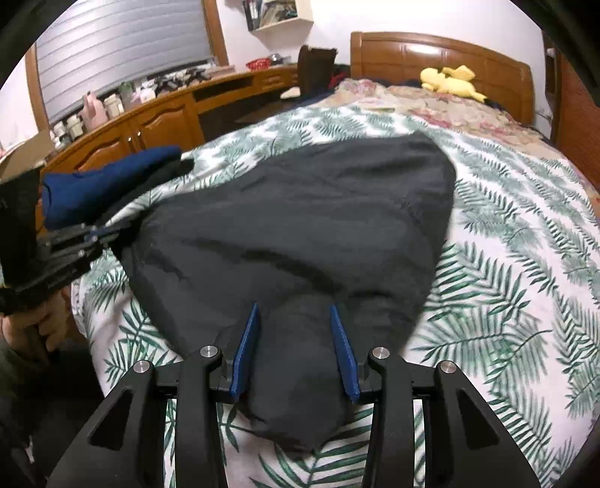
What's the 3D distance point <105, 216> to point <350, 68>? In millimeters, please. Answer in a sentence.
It's about 1874 mm.
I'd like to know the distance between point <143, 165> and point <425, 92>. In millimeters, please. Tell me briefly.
About 1497 mm, straight-line.
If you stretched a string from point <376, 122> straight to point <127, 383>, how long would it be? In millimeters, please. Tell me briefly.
Approximately 763 mm.
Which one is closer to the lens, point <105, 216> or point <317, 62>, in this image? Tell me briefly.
Point <105, 216>, by the look of it.
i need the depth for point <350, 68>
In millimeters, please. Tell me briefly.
Somewhere near 1352 mm.
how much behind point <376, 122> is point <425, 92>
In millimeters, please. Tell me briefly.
By about 398 mm.
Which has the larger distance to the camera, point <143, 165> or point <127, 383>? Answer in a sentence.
That's point <143, 165>.
